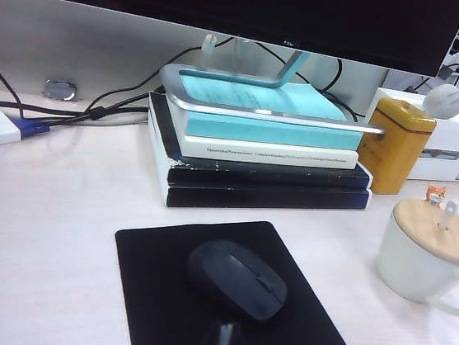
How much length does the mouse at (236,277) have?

About 9.4 cm

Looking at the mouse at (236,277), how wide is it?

About 5.5 cm

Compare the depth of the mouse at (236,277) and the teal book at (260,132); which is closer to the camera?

The mouse

